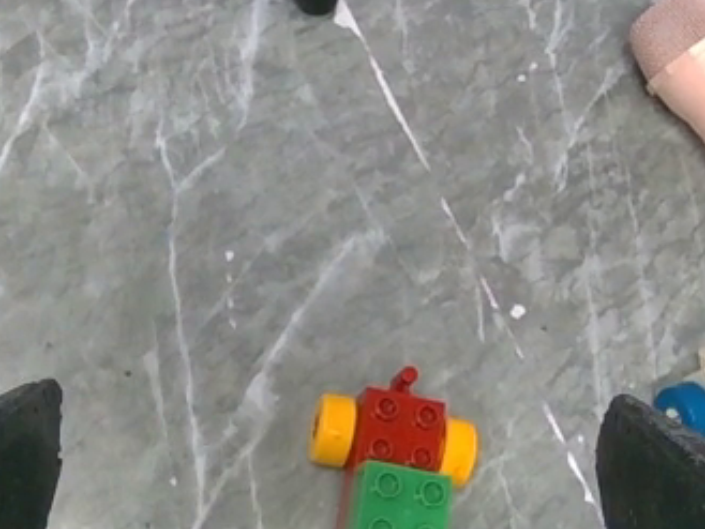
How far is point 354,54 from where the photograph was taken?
1.440ft

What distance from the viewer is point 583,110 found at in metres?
0.458

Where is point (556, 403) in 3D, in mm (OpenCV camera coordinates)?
(88, 60, 397)

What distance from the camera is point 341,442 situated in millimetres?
344

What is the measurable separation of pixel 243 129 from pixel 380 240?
0.255ft

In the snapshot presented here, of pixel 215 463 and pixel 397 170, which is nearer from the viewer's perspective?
pixel 215 463

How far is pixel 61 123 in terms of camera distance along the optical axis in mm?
392

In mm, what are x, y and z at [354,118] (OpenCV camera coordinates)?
(1, -66, 426)

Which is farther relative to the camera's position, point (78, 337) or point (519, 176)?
point (519, 176)

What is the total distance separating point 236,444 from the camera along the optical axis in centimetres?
35.9

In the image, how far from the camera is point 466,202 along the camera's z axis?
0.423m

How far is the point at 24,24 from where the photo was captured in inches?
15.93

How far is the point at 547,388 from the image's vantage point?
0.398m

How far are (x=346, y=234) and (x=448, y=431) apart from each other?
3.93 inches

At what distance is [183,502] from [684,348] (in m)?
0.235

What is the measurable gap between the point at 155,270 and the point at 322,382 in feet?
0.268

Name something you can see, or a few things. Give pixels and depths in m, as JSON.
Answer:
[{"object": "colourful brick car", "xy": [384, 521], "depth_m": 0.310}]

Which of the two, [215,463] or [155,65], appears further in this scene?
[155,65]
